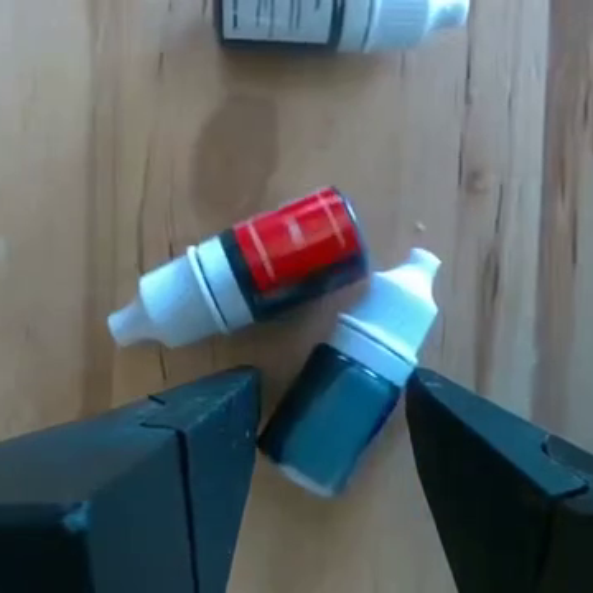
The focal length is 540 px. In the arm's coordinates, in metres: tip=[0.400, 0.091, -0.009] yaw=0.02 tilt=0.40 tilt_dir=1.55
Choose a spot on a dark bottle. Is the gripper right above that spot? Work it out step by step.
Dark bottle: pixel (353, 391)
Where the gripper would land: (340, 387)
Error right in the image ≈ 0.000 m
Error up in the image ≈ 0.002 m
Image right, in the arm's axes = (cos(yaw), sin(yaw)) = (cos(0.02), sin(0.02)) = (1.000, 0.020)
Image up, in the arm's axes = (-sin(yaw), cos(yaw)) = (-0.020, 1.000)
Move = error right × image right + error up × image up = 0.000 × (1.000, 0.020) + 0.002 × (-0.020, 1.000) = (0.000, 0.002) m
Goal = tip + move = (0.400, 0.091) + (0.000, 0.002) = (0.400, 0.093) m
Length of the move = √(0.000² + 0.002²) = 0.002 m
Lined up (within 0.02 m)? 0.002 < 0.02, so yes
